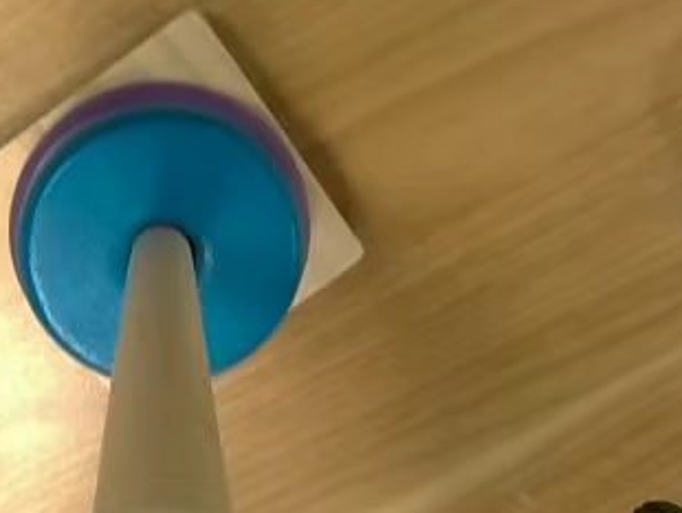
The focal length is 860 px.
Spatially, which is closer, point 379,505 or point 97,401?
point 97,401

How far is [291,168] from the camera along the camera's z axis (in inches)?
8.62

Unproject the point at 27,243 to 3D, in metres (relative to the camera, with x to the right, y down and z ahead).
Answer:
(-0.071, -0.003, 0.189)

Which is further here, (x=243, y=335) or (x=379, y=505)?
(x=379, y=505)

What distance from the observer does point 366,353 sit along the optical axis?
27.6 centimetres

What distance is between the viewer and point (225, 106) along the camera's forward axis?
0.212 metres

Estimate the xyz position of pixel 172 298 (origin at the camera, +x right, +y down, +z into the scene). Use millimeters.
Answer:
(-29, 7, 146)

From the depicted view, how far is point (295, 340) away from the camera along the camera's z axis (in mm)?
270

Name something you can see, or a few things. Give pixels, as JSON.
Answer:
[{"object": "dark blue ring", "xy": [265, 214]}, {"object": "peg", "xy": [159, 494]}]

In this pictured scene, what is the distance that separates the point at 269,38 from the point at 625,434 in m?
0.178

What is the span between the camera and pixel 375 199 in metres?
0.265

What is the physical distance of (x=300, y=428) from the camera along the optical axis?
0.912 ft

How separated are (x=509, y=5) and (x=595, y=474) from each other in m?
0.159

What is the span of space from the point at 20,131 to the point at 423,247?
0.126 meters

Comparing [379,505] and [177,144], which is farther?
[379,505]

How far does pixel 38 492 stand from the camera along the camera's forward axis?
0.867 feet

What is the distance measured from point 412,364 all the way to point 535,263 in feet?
0.164

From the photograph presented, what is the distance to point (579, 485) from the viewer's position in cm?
30.5
